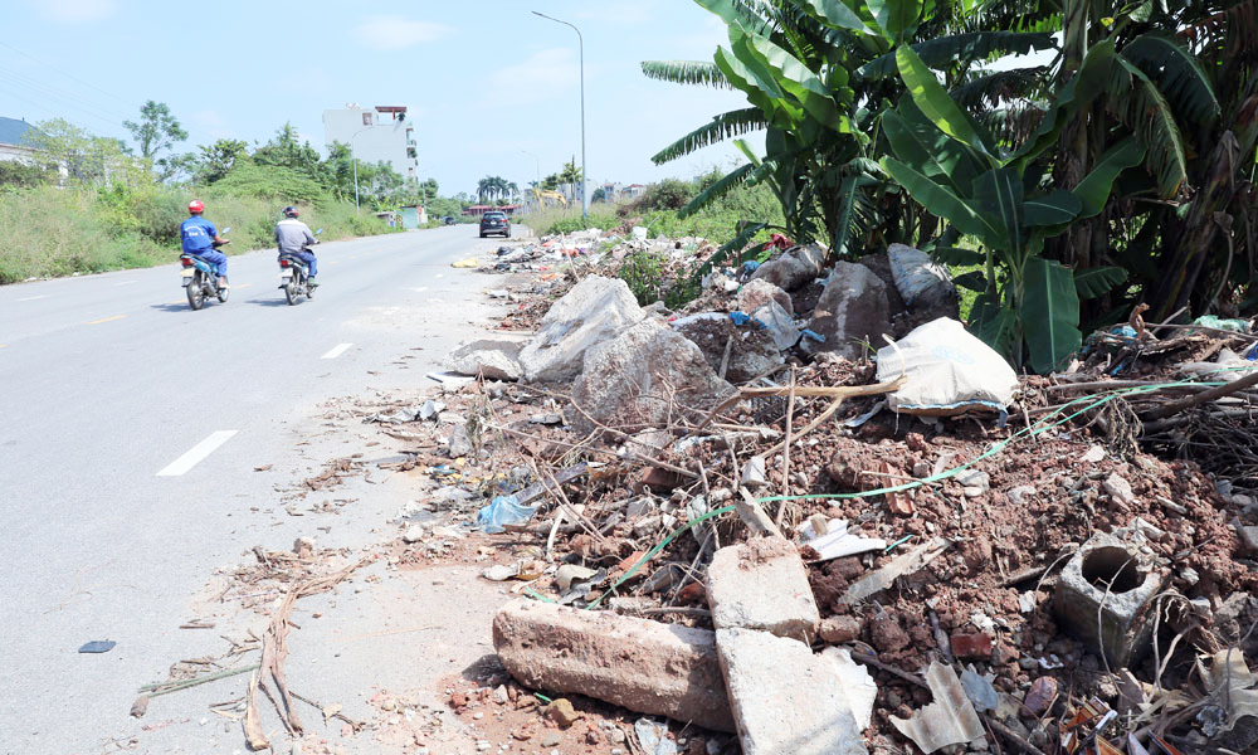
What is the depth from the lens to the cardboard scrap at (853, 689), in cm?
297.1
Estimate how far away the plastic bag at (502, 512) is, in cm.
484.0
